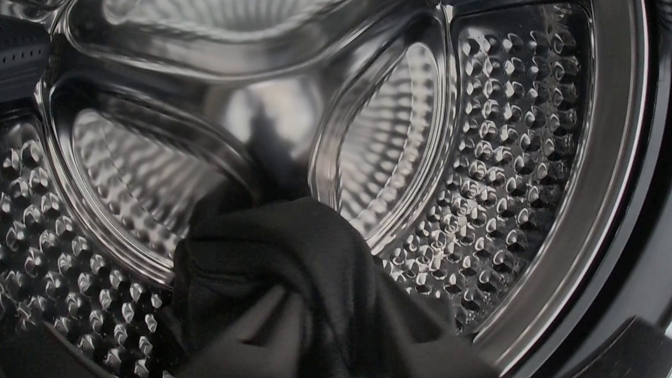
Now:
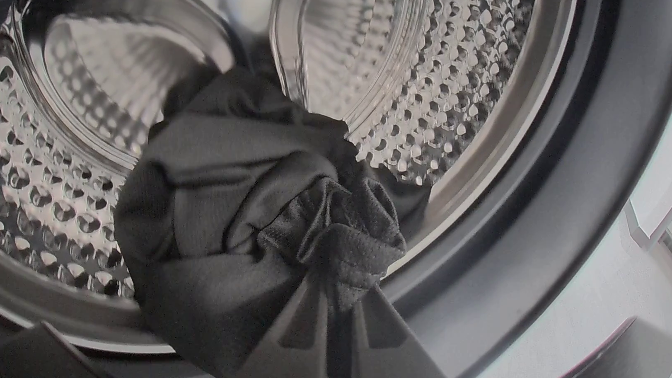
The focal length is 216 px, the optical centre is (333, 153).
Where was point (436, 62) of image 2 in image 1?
[472, 185]
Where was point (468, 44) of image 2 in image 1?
[505, 168]
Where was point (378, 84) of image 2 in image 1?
[410, 202]
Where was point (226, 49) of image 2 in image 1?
[261, 185]
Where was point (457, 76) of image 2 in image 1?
[494, 202]
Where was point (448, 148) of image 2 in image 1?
[484, 280]
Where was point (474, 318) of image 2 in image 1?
out of view
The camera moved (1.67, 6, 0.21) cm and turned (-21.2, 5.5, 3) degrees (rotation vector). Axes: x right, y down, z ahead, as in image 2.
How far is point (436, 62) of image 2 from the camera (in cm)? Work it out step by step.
In image 1: (472, 185)
Lens distortion: too large to triangulate
Depth: about 26.4 cm
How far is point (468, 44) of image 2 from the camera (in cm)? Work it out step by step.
In image 1: (505, 168)
Lens distortion: too large to triangulate
Depth: about 22.1 cm
